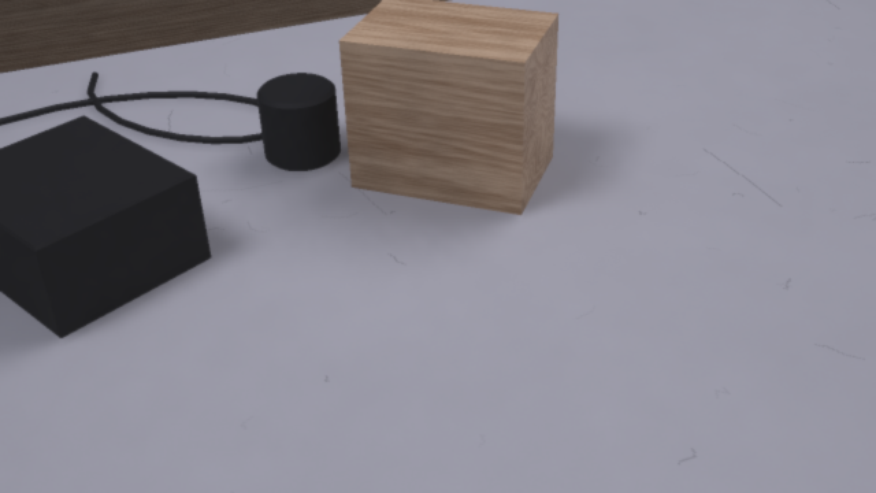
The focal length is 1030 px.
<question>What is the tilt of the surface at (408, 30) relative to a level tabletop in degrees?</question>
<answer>0 deg</answer>
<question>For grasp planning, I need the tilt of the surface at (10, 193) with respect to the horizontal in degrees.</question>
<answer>0 deg</answer>
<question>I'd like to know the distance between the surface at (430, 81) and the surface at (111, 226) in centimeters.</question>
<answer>11.5cm</answer>
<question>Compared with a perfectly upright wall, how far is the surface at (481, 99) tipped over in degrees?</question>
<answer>0 deg</answer>
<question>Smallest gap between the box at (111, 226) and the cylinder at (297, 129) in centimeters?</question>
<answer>5.4cm</answer>
